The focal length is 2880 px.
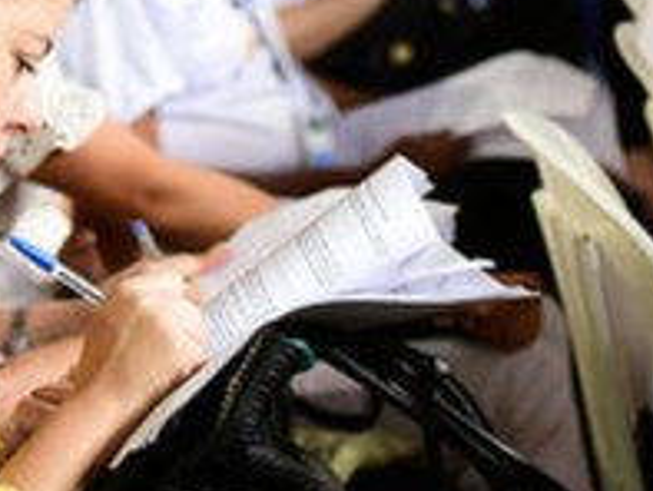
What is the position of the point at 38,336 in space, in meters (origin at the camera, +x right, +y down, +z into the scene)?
(-0.30, 0.09, 2.99)

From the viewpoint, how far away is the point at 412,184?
243cm

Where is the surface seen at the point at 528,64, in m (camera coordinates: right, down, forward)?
(0.28, -0.25, 3.98)

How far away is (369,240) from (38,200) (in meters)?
1.01

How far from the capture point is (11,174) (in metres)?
3.28

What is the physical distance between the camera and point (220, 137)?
3.83m

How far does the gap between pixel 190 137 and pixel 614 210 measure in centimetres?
130

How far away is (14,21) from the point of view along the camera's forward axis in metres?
2.29

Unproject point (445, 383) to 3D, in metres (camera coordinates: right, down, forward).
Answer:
(0.10, 0.12, 2.50)

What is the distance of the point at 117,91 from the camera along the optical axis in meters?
3.68

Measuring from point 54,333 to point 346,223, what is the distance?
26.1 inches

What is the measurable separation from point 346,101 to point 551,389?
1.30 metres

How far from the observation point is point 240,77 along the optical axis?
154 inches

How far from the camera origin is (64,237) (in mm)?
3386

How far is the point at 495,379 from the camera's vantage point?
328 cm

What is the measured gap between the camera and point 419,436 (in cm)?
338

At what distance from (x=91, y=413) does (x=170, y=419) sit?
0.07 m
